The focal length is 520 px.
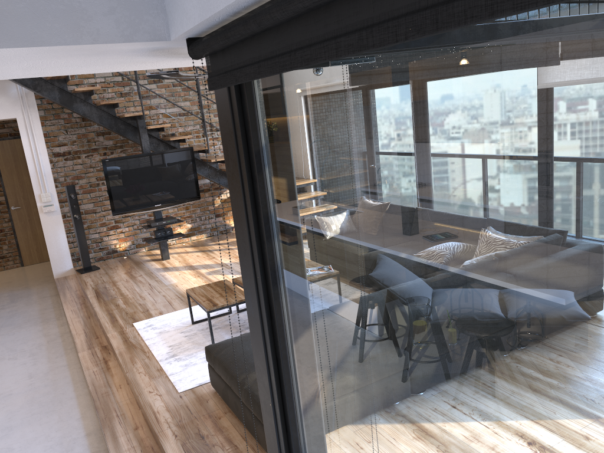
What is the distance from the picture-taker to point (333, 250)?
1094mm

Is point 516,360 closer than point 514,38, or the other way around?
point 514,38

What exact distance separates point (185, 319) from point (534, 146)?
15.6 ft

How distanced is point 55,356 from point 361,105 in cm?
507

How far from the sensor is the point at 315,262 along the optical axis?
46.4 inches

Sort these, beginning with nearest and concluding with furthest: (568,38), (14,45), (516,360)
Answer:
(568,38)
(516,360)
(14,45)

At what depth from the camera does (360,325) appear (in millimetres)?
1063

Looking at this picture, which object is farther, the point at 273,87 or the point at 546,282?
the point at 273,87

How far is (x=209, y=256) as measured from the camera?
288 inches

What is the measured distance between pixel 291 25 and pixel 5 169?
9032 millimetres

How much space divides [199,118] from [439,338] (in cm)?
670

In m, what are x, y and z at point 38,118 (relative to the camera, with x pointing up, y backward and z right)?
(1.57, -7.06, -3.56)

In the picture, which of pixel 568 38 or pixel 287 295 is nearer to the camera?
pixel 568 38

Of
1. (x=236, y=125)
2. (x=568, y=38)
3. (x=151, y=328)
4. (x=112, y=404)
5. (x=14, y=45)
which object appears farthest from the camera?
(x=151, y=328)

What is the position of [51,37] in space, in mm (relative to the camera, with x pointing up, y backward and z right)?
(412, -1094, -525)

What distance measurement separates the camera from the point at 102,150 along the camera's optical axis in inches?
296

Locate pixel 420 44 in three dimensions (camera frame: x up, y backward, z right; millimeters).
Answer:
(271, -747, 170)

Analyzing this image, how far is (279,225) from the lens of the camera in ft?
4.27

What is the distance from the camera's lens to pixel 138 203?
6947 millimetres

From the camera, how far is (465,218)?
29.3 inches

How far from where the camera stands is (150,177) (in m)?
6.96

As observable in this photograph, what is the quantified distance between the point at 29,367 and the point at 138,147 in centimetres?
381

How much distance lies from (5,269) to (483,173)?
9567 mm
